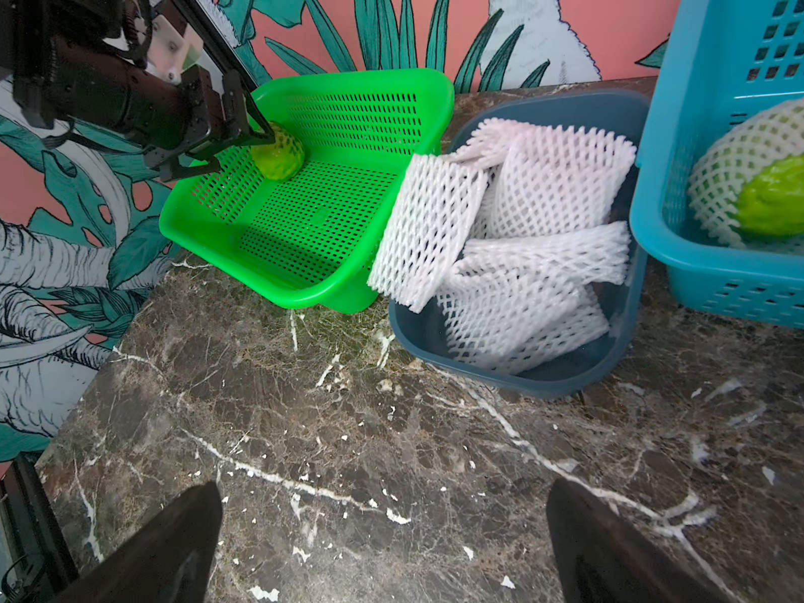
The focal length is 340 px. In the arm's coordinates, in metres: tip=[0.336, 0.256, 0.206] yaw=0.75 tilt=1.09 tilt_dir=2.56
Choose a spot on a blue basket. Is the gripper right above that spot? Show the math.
Blue basket: pixel (745, 297)
Where the gripper would land: (487, 530)
Gap right in the image ≈ 0.174 m
Gap up in the image ≈ 0.107 m
Image right, in the arm's axes = (cos(yaw), sin(yaw)) = (cos(0.75), sin(0.75)) = (0.732, 0.682)
Image up, in the arm's axes = (-sin(yaw), cos(yaw)) = (-0.682, 0.732)
Move = gap right * image right + gap up * image up = 0.174 * (0.732, 0.682) + 0.107 * (-0.682, 0.732) = (0.054, 0.197) m
New position = tip + move = (0.336, 0.256) + (0.054, 0.197) = (0.390, 0.453) m
Distance to move = sqrt(0.054^2 + 0.197^2) = 0.204 m
Lined up (within 0.02 m)? 0.204 >= 0.02, so no
